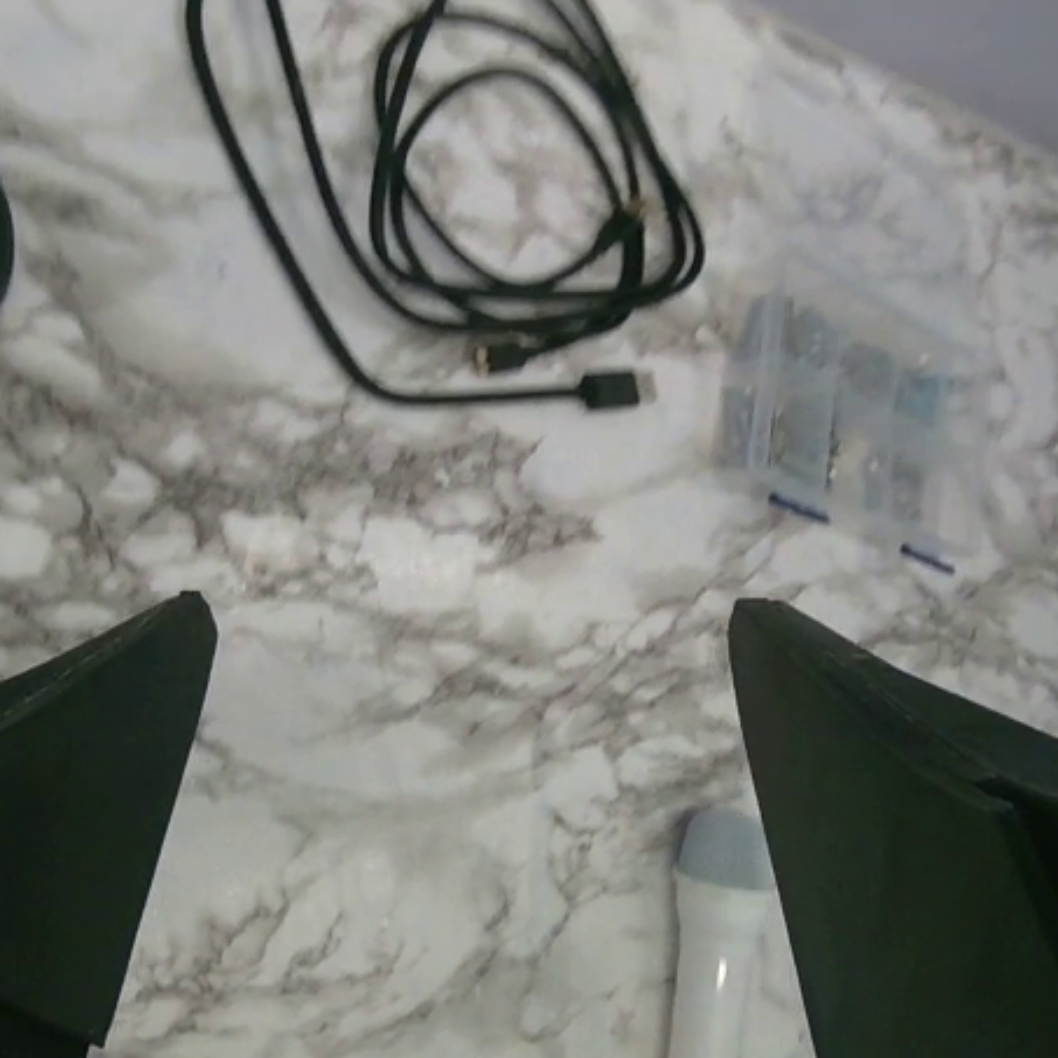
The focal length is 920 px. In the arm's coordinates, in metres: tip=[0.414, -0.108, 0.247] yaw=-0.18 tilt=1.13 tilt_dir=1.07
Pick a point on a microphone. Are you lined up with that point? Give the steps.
Microphone: at (725, 876)
Spot straight below the gripper: (159, 640)
Offset right in the picture: about 0.250 m
Offset up in the picture: about -0.108 m
Picture right, in the arm's axes = (cos(yaw), sin(yaw)) = (cos(-0.18), sin(-0.18)) = (0.984, -0.179)
Picture up, in the arm's axes = (-sin(yaw), cos(yaw)) = (0.179, 0.984)
Move = offset right * picture right + offset up * picture up = 0.250 * (0.984, -0.179) + (-0.108) * (0.179, 0.984) = (0.227, -0.151) m
Goal = tip + move = (0.414, -0.108) + (0.227, -0.151) = (0.641, -0.259) m
Distance to move = sqrt(0.227^2 + (-0.151)^2) = 0.273 m
Lined up (within 0.02 m)? 0.273 >= 0.02, so no
